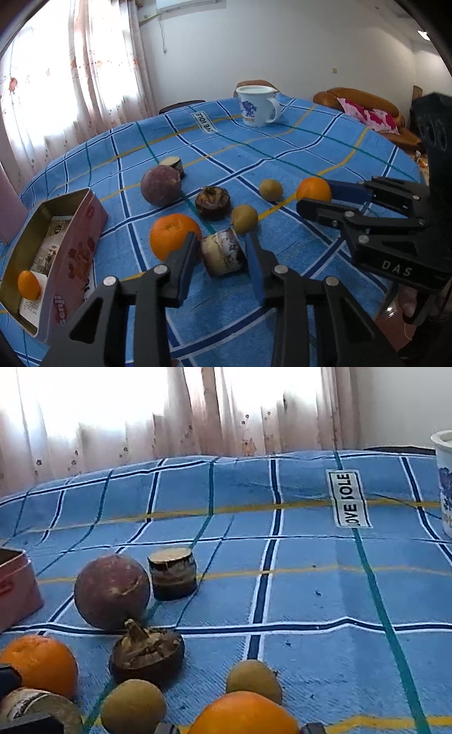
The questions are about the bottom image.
The distance between the lens and the spot at [372, 614] is 8.8 inches.
Measured from the camera, the farther of the spot at [230, 507] and the spot at [289, 716] is the spot at [230, 507].
The range from the camera to the spot at [171, 714] is 6.7 inches.
The spot at [219, 560] sits 13.1 inches from the camera.
The spot at [54, 380] has a depth from the camera of 46.0 inches.
Looking through the camera, the spot at [347, 628] is about 8.3 inches away.
Straight-line distance, the spot at [347, 628] to the spot at [230, 507]: 10.5 inches.
